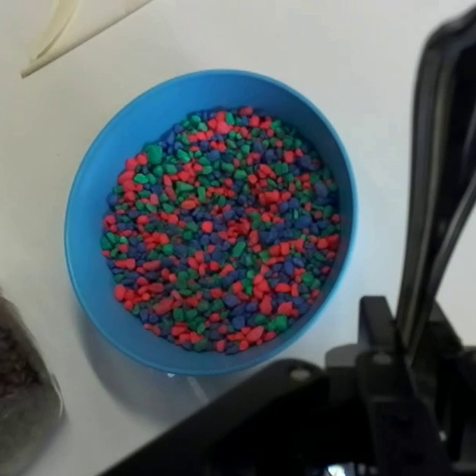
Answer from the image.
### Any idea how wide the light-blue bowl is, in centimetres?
16.8 centimeters or so.

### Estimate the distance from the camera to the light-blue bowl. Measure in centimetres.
Its depth is about 34.2 centimeters.

